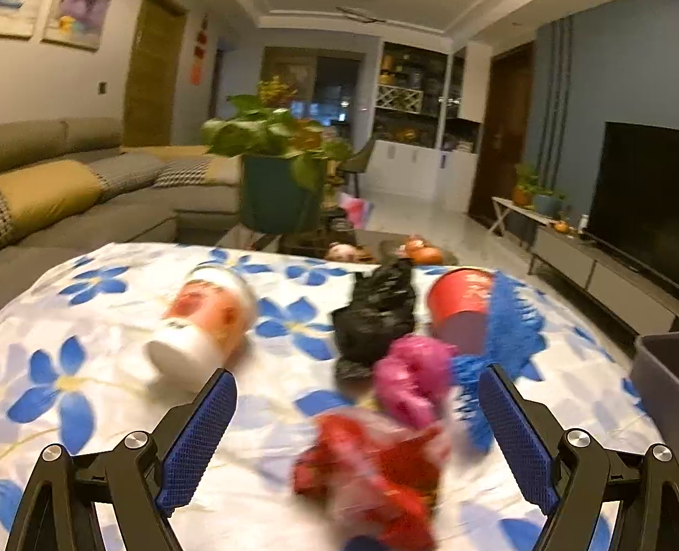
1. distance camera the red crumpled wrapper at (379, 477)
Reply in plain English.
About 126 mm from the camera.
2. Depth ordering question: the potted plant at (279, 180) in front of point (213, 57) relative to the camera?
Yes
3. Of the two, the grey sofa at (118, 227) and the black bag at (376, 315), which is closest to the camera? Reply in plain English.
The black bag is nearer.
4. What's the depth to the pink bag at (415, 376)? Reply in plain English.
Its depth is about 215 mm.
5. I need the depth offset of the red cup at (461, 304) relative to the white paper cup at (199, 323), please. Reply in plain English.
52 mm.
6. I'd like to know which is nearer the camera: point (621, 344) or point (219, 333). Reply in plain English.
That's point (219, 333).
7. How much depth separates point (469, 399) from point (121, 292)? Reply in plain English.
98 mm, approximately.
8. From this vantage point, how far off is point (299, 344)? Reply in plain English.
Around 290 mm.
